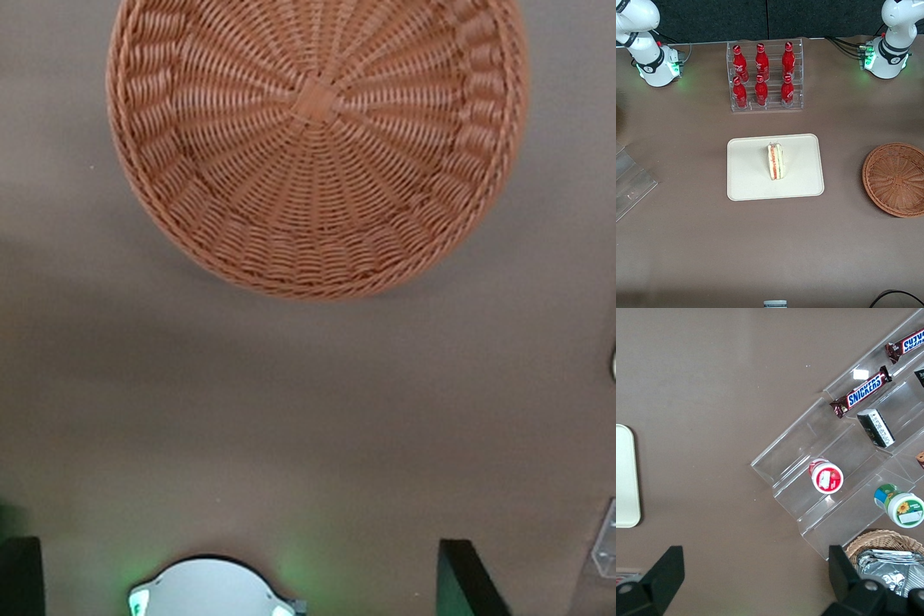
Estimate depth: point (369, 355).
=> about 617 millimetres
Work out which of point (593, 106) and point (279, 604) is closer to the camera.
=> point (593, 106)
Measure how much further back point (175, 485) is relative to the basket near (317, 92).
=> about 170 millimetres
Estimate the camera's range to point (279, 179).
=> about 544 millimetres
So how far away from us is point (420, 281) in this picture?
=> about 586 millimetres
